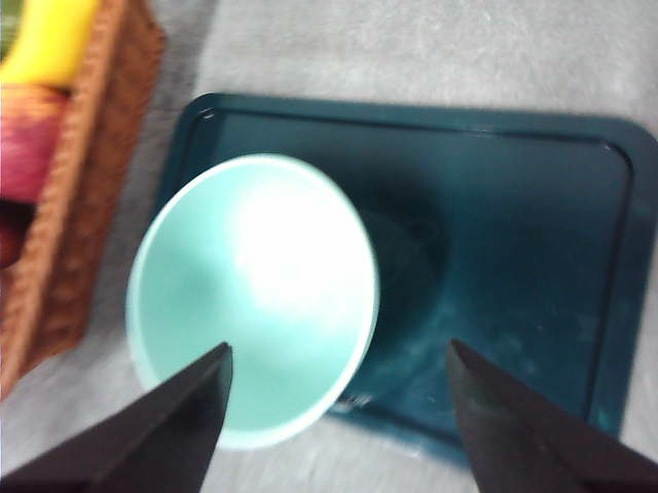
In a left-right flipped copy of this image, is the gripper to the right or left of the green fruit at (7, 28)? left
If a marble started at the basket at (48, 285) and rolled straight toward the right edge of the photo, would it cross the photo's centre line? yes
